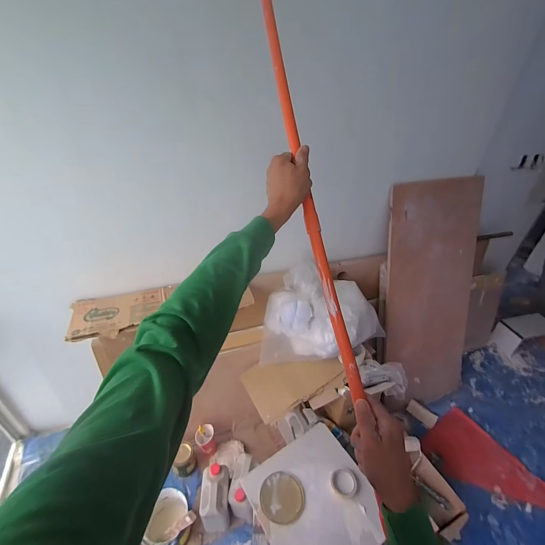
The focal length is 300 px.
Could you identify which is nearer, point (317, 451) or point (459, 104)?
point (317, 451)

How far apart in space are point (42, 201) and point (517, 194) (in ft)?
8.283

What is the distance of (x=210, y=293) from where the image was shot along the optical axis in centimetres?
38.0

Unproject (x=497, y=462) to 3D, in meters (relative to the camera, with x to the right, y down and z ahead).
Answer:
(1.165, 0.984, 1.550)

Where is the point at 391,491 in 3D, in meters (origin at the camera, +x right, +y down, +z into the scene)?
(0.147, 0.271, 0.370)

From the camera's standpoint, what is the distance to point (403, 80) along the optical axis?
4.341 ft

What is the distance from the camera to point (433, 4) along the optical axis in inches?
45.99

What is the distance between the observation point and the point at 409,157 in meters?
1.514

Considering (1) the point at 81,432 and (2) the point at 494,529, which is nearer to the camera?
(1) the point at 81,432

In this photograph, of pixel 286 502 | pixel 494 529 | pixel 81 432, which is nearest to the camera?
pixel 81 432

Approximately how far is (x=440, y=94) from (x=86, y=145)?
147.7cm

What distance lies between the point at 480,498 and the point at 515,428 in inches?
21.15

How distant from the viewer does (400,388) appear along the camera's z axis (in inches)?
50.60

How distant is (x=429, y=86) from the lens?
1320 millimetres

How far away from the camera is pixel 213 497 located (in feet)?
3.836

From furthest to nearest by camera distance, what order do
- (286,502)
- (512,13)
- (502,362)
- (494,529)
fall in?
1. (502,362)
2. (494,529)
3. (512,13)
4. (286,502)

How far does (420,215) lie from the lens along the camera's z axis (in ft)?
4.834

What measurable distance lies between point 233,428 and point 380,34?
76.97 inches

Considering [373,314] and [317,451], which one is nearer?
[317,451]

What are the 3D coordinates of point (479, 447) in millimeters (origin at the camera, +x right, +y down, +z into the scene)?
(1094, 927, 1581)

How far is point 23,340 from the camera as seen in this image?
4.057 ft

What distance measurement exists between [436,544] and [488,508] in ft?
5.127

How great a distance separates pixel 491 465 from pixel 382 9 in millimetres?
2189
